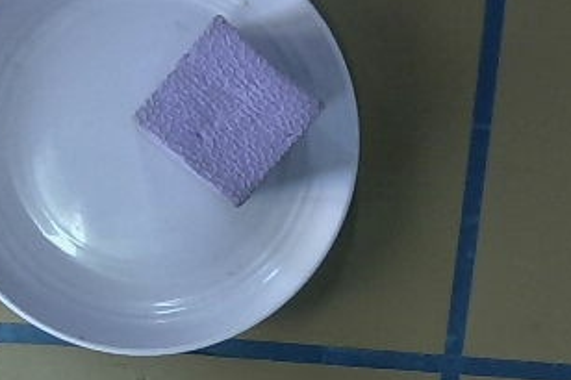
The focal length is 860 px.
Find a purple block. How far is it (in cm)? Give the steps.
Pixel: (228, 110)
Endpoints: (177, 67), (281, 157)
Size in pixels = sqrt((281 - 177)**2 + (157 - 67)**2) = 138 px
Actual size ~ 5.8 cm
Distance from the camera = focal length * actual size / size in pixels = 860 * 5.8 / 138 = 36.1 cm
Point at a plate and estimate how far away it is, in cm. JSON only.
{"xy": [75, 217], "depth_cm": 42.2}
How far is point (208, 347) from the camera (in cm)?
43.5
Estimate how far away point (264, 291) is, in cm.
41.6
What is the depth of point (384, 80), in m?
0.423
